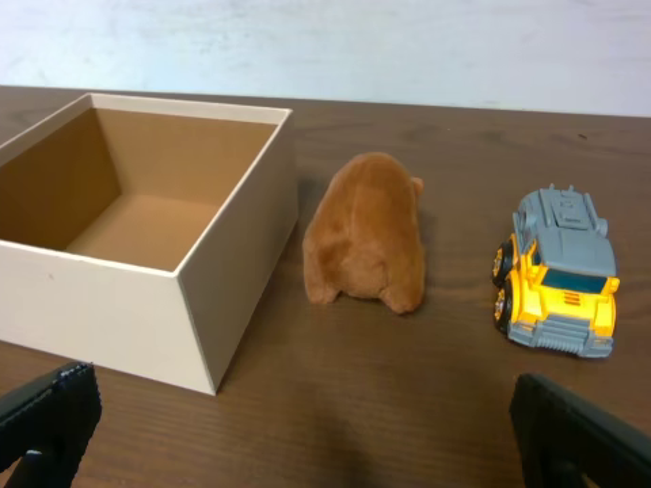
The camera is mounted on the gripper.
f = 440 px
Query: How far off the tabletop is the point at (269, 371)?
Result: Relative to the tabletop, the height of the point at (269, 371) is 0 mm.
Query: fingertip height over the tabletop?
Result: The tool tip's height over the tabletop is 155 mm.
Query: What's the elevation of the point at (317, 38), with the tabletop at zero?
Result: Measured up from the tabletop, the point at (317, 38) is at 80 mm.
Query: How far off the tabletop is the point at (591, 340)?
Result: Measured up from the tabletop, the point at (591, 340) is at 36 mm.
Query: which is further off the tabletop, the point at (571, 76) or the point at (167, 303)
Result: The one that's higher is the point at (167, 303).
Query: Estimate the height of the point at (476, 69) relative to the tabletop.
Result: The point at (476, 69) is 48 mm above the tabletop.
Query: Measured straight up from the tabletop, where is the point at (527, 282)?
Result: Relative to the tabletop, the height of the point at (527, 282) is 52 mm.
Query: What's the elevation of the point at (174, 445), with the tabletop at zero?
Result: Measured up from the tabletop, the point at (174, 445) is at 0 mm.
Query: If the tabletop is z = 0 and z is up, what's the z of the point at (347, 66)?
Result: Relative to the tabletop, the height of the point at (347, 66) is 47 mm.
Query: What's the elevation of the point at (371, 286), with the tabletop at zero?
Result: Relative to the tabletop, the height of the point at (371, 286) is 25 mm.
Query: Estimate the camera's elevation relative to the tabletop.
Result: The lens's height over the tabletop is 243 mm.
